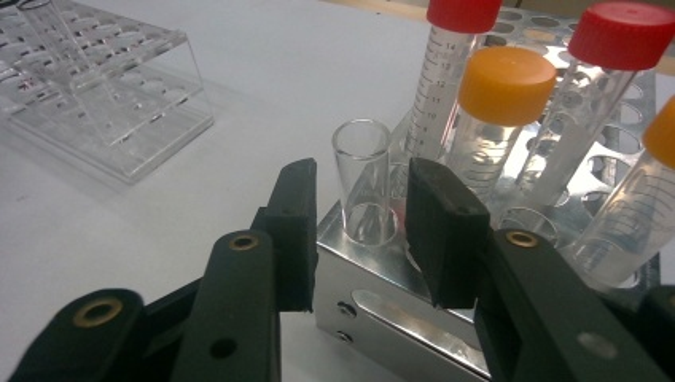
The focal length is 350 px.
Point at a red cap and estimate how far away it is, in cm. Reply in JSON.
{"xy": [465, 16], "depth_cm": 10.1}
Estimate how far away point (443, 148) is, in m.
0.136
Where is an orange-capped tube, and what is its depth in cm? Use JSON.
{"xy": [507, 85], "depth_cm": 7.8}
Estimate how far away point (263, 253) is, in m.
0.067
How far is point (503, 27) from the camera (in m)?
0.228
